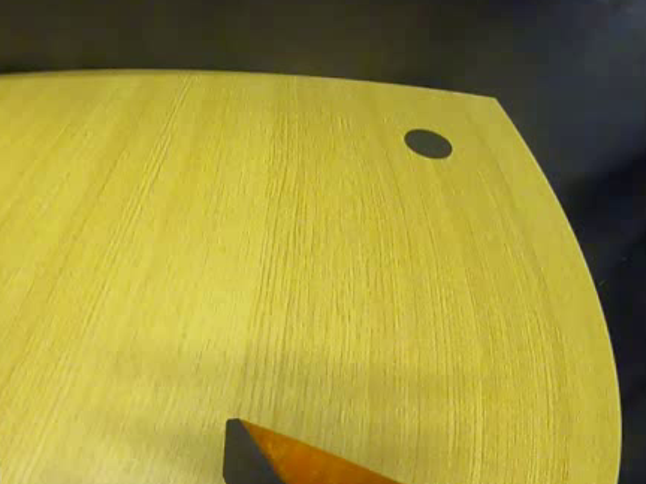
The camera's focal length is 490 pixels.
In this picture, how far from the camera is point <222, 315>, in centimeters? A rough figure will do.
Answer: ~33 cm
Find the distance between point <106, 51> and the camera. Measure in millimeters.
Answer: ~533 mm
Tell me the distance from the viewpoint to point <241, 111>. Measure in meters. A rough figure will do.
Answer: ~0.52 m
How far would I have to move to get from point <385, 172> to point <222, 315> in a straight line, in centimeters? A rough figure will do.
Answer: ~24 cm
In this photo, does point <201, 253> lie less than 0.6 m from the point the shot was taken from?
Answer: Yes
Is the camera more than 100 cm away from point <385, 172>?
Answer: No
